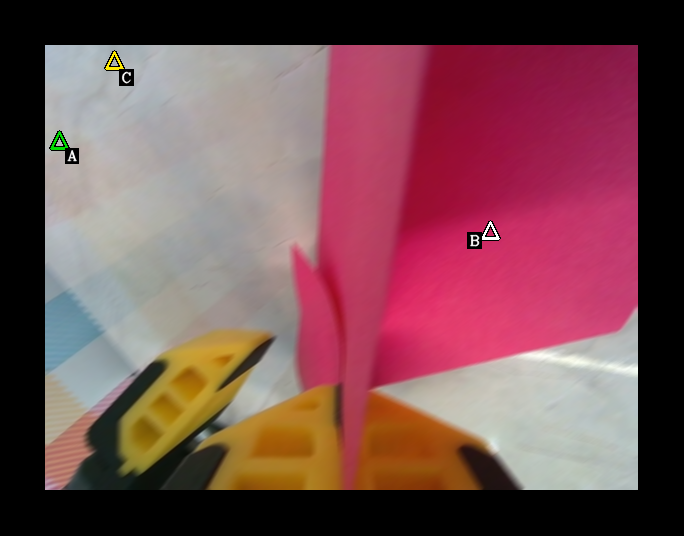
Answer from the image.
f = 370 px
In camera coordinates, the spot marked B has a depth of 10.3 cm.
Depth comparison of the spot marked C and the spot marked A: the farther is the spot marked A.
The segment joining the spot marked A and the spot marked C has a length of 11.1 cm.
